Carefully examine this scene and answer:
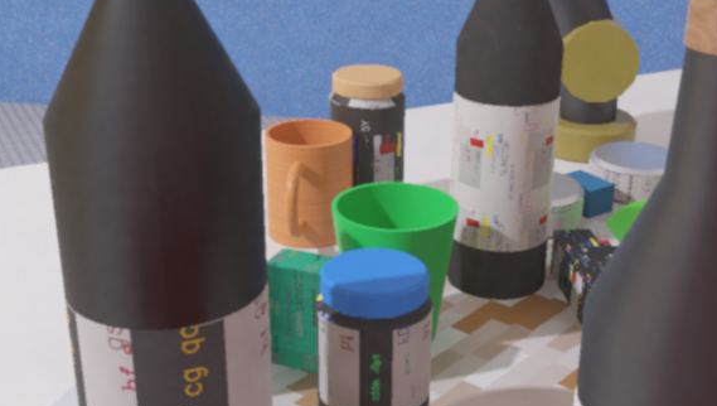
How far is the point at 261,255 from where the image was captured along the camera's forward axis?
0.449 m

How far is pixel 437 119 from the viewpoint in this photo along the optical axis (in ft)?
3.859

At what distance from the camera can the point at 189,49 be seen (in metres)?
0.405

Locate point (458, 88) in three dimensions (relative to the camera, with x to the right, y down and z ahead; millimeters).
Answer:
(71, -81, 743)

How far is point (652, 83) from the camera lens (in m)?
1.311

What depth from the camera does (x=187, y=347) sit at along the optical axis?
42.9 centimetres

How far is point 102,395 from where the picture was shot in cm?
44.4

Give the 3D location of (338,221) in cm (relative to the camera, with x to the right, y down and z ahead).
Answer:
(-1.3, 1.2, 67.9)

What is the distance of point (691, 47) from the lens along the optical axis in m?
0.331

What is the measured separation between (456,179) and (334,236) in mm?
142

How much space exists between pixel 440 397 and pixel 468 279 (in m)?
0.144

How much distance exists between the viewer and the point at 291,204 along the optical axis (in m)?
0.806

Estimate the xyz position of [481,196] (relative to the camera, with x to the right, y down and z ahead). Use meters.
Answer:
(0.089, -0.005, 0.750)

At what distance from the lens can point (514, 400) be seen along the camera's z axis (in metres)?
0.594
